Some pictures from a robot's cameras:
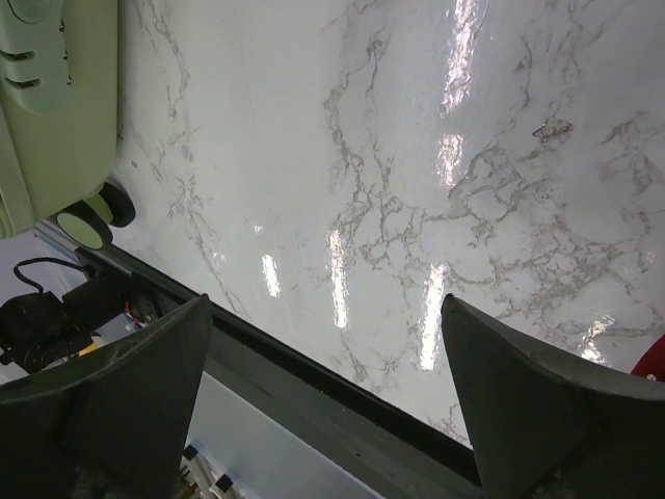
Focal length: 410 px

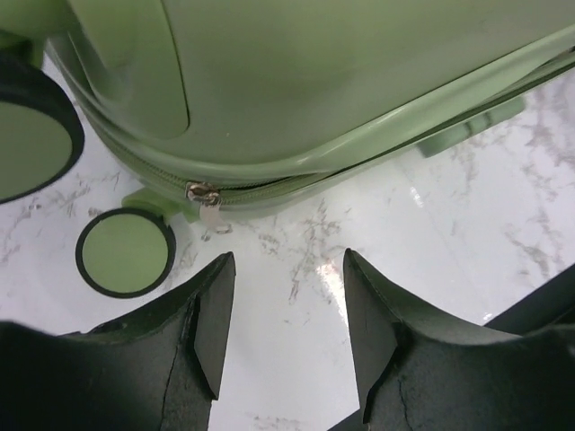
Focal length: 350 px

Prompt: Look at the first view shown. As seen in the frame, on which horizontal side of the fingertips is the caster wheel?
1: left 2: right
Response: 1: left

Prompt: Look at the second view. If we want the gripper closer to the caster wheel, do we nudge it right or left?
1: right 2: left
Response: 2: left

